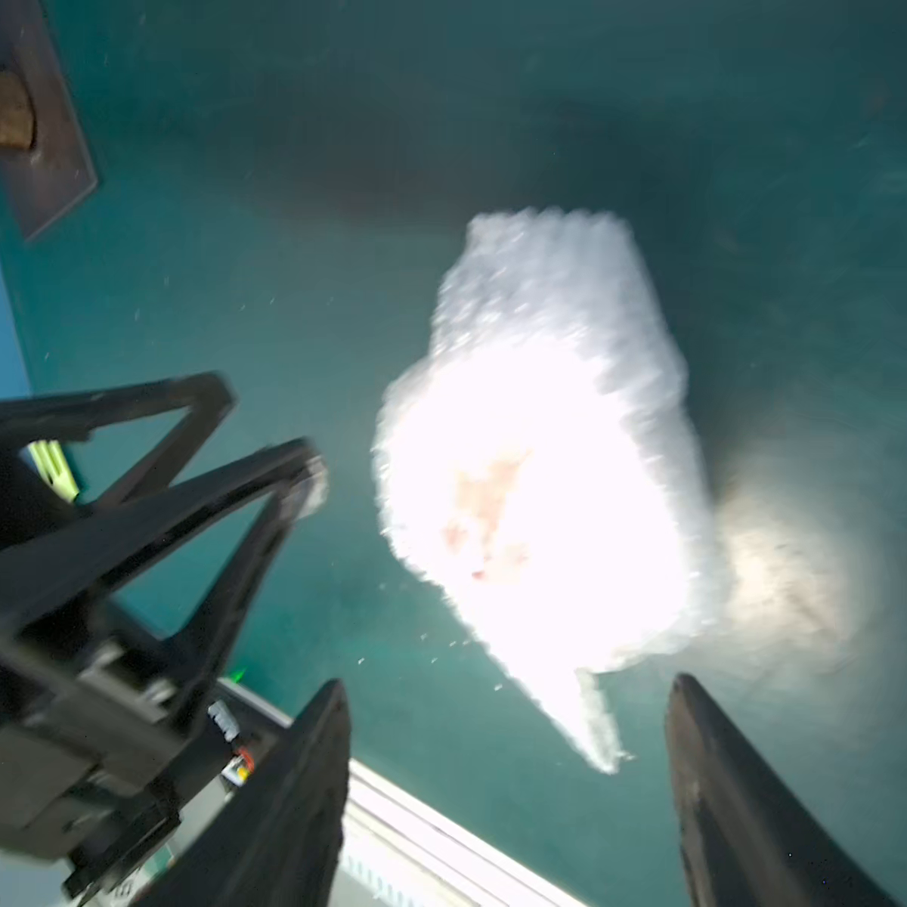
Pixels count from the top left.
From the lens, the bubble wrap at (547, 471) is about sixteen centimetres away.
Measured in the wrist cam image, the bubble wrap at (547, 471)'s vertical distance from the end effector's aim line is one centimetre up.
